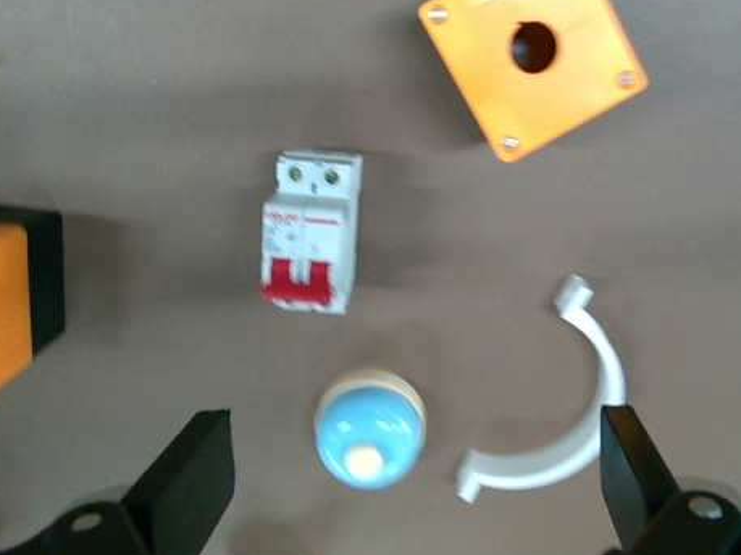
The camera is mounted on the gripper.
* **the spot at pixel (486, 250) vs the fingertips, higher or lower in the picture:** higher
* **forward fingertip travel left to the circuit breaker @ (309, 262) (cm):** 12.6
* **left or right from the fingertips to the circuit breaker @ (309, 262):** left
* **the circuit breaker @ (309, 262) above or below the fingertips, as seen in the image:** above
